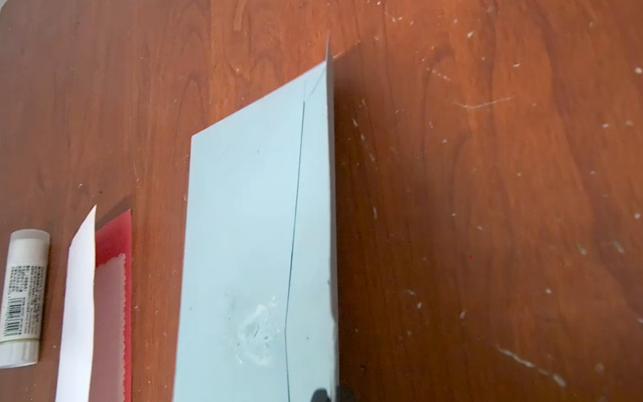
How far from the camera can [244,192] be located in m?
0.18

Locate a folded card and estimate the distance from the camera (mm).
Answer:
[78, 334], 237 mm

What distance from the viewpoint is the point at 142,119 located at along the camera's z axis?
0.885 feet

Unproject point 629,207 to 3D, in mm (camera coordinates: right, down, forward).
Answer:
(89, 2, 101)

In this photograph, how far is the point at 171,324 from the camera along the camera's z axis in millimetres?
203

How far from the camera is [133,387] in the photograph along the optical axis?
21.1cm

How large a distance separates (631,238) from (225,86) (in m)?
0.20

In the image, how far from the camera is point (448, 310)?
0.12 metres

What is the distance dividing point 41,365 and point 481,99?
34.5 centimetres

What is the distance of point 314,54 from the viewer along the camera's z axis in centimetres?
18.5

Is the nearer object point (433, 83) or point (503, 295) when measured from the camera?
point (503, 295)

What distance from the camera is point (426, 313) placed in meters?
0.13

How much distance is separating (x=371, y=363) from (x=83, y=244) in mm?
212

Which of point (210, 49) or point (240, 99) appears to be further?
point (210, 49)

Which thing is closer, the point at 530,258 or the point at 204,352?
the point at 530,258

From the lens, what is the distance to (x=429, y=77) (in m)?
0.14

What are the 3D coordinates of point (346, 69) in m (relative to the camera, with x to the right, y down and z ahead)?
(0.012, -0.058, 0.170)

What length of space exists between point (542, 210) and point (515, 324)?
0.04m
